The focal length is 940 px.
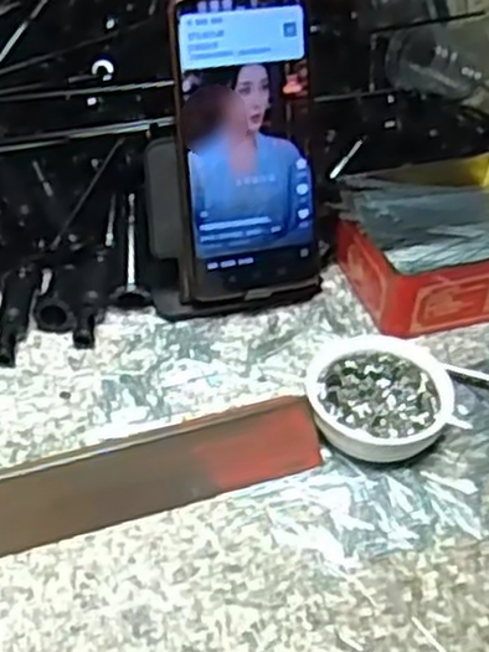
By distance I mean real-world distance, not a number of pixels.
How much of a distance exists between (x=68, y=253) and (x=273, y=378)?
148 mm

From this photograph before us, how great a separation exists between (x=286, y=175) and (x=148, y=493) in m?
0.198

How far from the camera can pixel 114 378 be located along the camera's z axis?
20.55 inches

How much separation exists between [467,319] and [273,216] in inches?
5.19

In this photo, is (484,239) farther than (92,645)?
Yes

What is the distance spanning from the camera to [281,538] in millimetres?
450

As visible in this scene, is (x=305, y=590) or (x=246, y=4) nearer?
(x=305, y=590)

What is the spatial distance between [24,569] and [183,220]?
20.9 centimetres

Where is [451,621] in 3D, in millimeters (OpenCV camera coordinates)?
(91, 130, 423)

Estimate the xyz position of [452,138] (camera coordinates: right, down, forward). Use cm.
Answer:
(15.6, -14.1, 71.6)

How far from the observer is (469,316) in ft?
1.830

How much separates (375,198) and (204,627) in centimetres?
29.5

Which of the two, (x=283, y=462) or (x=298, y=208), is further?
(x=298, y=208)

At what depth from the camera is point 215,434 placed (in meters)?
0.467

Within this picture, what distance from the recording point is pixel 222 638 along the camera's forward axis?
41.0 cm

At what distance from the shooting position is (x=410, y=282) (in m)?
0.531

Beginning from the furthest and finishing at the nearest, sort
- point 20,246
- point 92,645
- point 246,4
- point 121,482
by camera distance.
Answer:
point 20,246 > point 246,4 > point 121,482 > point 92,645

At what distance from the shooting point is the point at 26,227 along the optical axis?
56.5 cm

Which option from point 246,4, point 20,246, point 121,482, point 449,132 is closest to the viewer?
point 121,482

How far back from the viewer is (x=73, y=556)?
0.436 meters

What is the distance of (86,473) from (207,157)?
0.620 feet

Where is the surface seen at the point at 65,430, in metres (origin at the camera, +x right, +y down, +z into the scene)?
(-0.095, 0.055, 0.493)

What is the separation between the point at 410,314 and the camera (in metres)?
0.543
